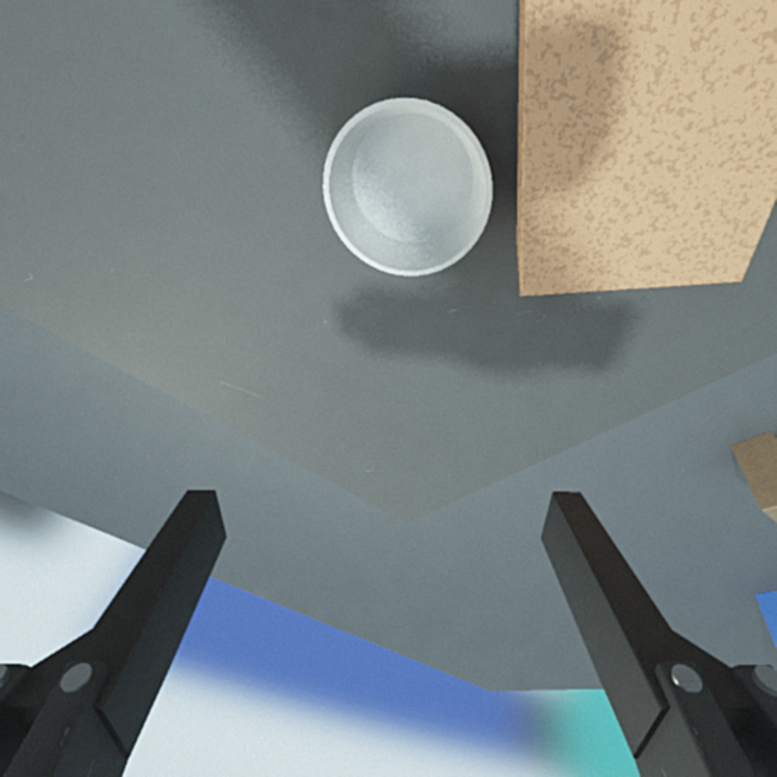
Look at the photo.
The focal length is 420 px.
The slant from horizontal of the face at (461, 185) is 0°.
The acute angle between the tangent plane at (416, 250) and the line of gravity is 23°.
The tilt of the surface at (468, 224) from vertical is 21°.
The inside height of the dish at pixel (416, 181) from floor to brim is 2.0 centimeters.
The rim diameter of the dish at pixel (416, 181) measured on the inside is 7.7 centimeters.
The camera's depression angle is 44°.
